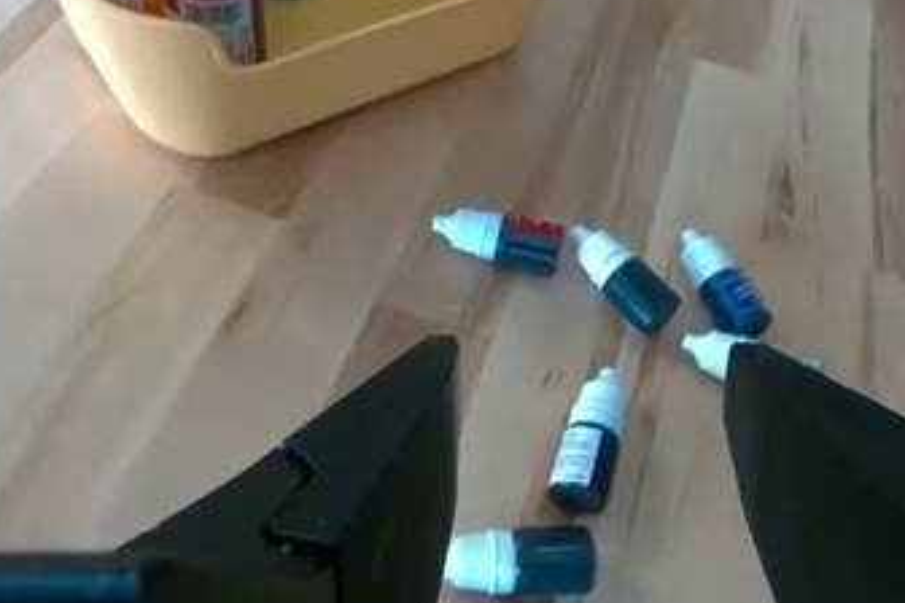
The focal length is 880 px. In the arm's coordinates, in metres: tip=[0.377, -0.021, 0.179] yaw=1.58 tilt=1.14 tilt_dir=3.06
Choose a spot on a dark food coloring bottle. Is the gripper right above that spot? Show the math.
Dark food coloring bottle: at (585, 467)
Where the gripper would land: below the picture
Offset right in the picture ≈ 0.037 m
Offset up in the picture ≈ 0.076 m
Picture right, in the arm's axes = (cos(yaw), sin(yaw)) = (cos(1.58), sin(1.58)) = (-0.009, 1.000)
Picture up, in the arm's axes = (-sin(yaw), cos(yaw)) = (-1.000, -0.009)
Move = offset right × picture right + offset up × picture up = 0.037 × (-0.009, 1.000) + 0.076 × (-1.000, -0.009) = (-0.076, 0.036) m
New position = tip + move = (0.377, -0.021) + (-0.076, 0.036) = (0.301, 0.015) m
Length of the move = √((-0.076)² + 0.036²) = 0.084 m
Lined up (within 0.02 m)? 0.084 ≥ 0.02, so no
